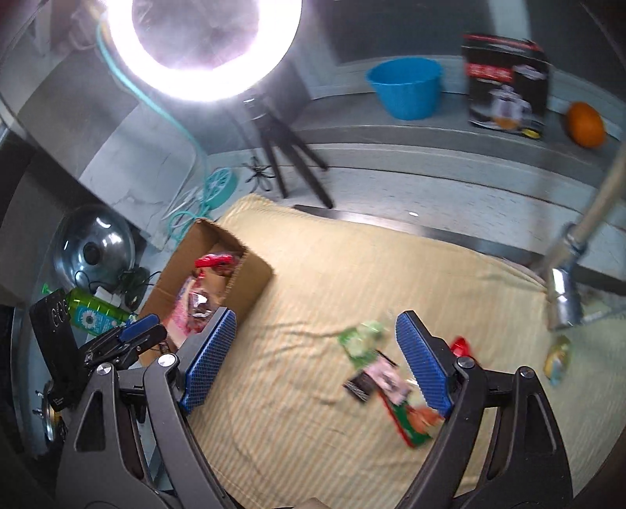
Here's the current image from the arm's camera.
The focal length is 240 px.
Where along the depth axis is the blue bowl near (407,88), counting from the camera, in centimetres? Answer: 23.6 cm
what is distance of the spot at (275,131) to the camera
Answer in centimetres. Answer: 29.9 cm
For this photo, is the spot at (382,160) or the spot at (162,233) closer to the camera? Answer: the spot at (382,160)
